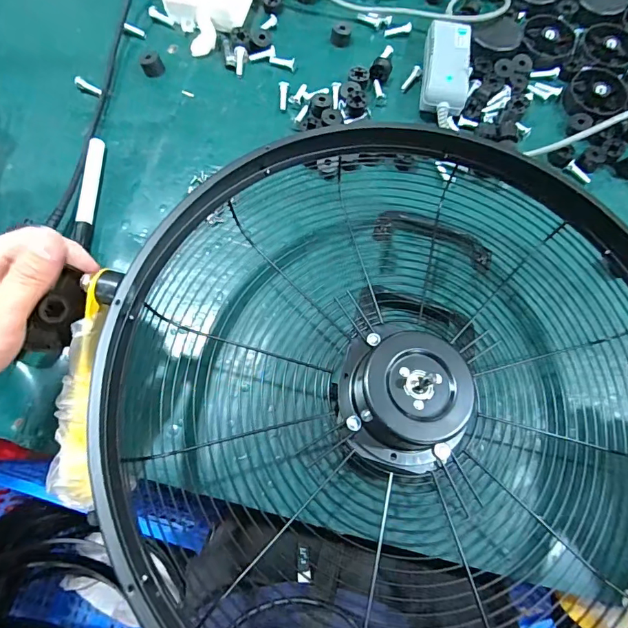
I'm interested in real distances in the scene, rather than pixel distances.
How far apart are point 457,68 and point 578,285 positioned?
0.28 metres

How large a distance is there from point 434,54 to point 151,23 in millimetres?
351

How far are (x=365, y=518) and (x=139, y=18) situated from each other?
0.64 metres

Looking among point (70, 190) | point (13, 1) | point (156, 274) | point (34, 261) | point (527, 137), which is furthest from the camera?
point (13, 1)

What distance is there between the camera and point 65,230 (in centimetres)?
43.5

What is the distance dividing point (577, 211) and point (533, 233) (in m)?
0.04

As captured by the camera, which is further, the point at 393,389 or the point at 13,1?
the point at 13,1

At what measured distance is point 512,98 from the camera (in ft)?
1.67

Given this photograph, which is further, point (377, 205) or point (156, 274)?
point (377, 205)

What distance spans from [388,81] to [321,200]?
0.23 meters

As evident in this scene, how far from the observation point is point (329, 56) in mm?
530

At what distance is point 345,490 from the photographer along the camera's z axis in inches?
15.25

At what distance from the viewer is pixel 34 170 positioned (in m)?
0.48

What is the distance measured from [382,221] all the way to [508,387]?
0.680 ft

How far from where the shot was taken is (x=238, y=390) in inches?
16.33

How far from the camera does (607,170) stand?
0.49 metres

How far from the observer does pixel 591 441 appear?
0.42 m

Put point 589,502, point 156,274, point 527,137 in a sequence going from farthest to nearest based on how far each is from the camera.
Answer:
1. point 527,137
2. point 589,502
3. point 156,274

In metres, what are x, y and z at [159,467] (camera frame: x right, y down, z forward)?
(-0.134, 0.133, 0.371)

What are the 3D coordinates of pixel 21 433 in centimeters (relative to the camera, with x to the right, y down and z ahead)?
(-26.2, 10.8, 38.5)

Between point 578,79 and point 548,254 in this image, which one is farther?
point 578,79

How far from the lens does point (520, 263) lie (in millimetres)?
413

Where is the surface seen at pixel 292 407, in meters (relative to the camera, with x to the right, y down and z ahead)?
(-0.020, 0.089, 0.409)
